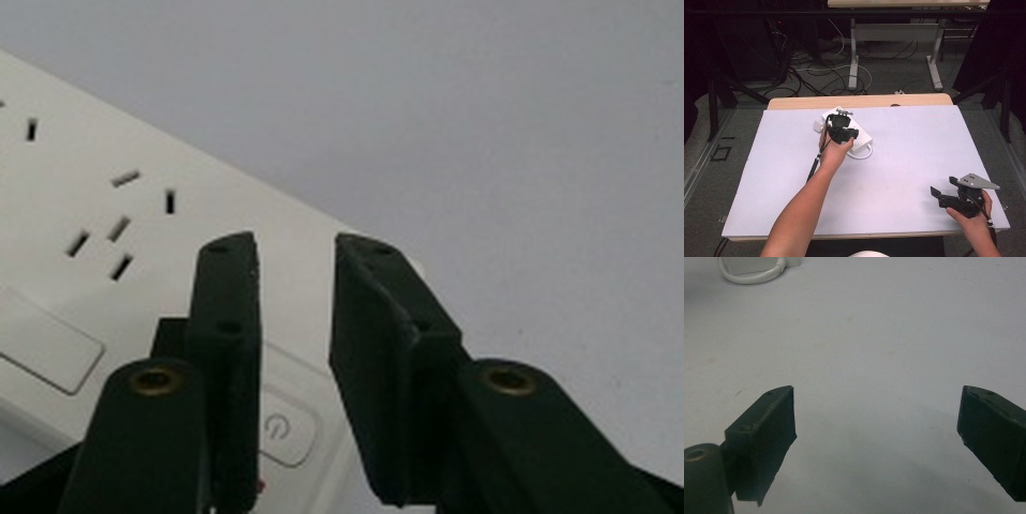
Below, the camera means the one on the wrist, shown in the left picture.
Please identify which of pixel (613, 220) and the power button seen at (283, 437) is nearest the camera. power button seen at (283, 437)
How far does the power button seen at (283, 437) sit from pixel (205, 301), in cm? 6.4
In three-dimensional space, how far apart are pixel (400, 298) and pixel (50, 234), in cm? 10.2
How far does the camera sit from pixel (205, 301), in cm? 8.5
